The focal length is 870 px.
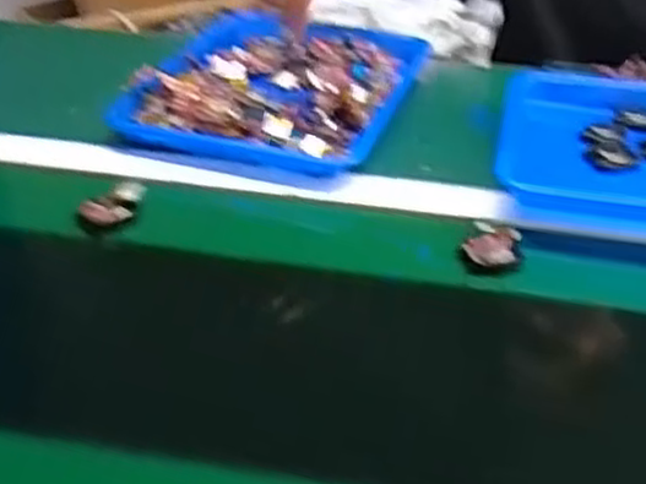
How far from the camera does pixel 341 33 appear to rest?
0.978m

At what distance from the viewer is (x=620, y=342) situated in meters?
1.092

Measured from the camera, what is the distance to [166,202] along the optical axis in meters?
0.716

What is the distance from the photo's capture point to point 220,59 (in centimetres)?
92.1

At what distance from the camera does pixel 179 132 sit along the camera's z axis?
0.787 meters

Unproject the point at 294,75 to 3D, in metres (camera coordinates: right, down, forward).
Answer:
(-0.029, -0.170, 0.898)

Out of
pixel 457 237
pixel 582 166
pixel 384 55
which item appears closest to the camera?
pixel 457 237

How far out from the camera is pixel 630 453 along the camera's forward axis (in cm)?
104.0

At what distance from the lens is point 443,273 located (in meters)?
0.678

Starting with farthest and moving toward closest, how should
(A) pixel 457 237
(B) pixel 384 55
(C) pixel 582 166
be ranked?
(B) pixel 384 55 > (C) pixel 582 166 > (A) pixel 457 237

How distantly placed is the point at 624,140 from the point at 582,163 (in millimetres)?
61

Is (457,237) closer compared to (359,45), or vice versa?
(457,237)

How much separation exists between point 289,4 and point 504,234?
253 millimetres

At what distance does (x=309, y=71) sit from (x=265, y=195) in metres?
0.229

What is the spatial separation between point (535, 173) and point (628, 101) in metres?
0.187

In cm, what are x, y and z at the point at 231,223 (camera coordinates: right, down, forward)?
(-7.5, -1.5, 72.0)

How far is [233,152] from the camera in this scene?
766mm

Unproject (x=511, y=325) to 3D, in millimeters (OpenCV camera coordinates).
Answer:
(252, 112, 1166)

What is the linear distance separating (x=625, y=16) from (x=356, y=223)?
1.451 feet

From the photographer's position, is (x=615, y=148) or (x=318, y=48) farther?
(x=318, y=48)

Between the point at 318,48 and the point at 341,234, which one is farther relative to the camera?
the point at 318,48

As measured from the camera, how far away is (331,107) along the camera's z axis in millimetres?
837

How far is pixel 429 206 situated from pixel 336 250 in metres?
0.090
